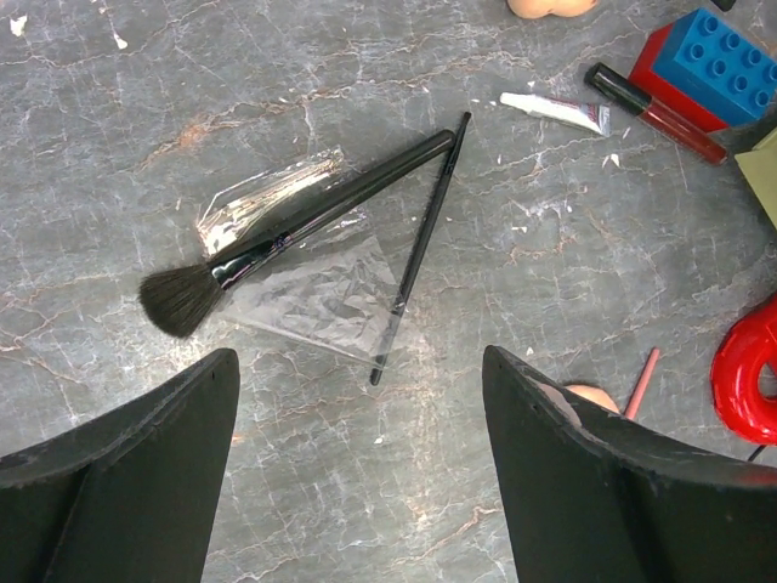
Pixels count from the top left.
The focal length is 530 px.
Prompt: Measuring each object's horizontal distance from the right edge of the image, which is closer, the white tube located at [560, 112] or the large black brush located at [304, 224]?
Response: the white tube

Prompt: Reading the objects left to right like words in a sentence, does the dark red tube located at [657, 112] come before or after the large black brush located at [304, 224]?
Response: after

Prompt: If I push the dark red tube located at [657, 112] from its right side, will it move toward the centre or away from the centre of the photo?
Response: toward the centre

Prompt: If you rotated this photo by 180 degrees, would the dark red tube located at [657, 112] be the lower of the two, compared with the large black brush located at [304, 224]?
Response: yes

